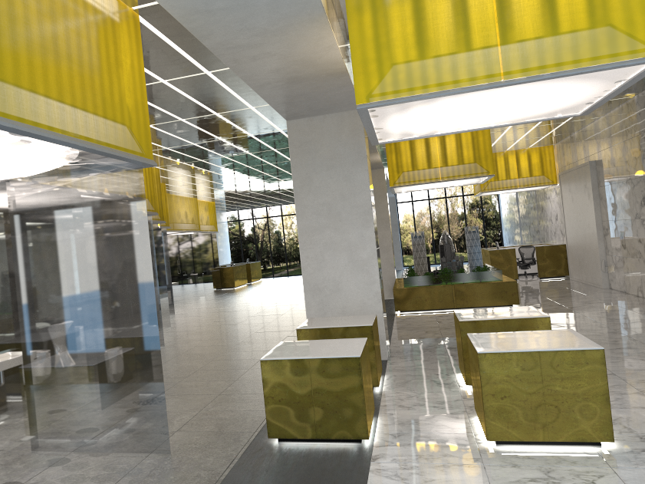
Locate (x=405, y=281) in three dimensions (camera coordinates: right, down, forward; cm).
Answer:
(261, 130, 2307)

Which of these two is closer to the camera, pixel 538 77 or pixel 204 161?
pixel 538 77

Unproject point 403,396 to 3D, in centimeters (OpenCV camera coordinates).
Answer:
(125, 251, 1127)

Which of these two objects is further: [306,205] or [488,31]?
[306,205]

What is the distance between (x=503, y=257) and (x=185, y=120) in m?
20.4

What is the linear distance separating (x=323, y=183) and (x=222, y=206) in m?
35.0

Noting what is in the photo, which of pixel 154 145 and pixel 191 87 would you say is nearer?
pixel 191 87

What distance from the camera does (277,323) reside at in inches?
886

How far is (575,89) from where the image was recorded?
8791mm

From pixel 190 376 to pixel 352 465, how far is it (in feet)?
21.7

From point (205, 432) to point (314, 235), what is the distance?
622cm

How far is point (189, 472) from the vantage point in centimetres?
776

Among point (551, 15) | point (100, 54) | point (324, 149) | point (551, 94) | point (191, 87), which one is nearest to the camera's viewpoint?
point (100, 54)

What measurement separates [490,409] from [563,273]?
25195 mm

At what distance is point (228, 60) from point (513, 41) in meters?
3.74

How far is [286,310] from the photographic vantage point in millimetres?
26757

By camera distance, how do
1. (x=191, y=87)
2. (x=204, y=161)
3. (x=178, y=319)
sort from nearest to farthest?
(x=191, y=87)
(x=204, y=161)
(x=178, y=319)

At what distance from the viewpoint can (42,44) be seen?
5.88 metres

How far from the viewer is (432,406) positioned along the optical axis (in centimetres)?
1056

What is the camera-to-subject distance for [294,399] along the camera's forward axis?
870cm

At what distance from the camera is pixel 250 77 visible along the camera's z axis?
34.8 feet

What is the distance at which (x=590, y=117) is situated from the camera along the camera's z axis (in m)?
24.9

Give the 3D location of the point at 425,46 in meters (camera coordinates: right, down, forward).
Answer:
(1.11, -2.19, 7.87)
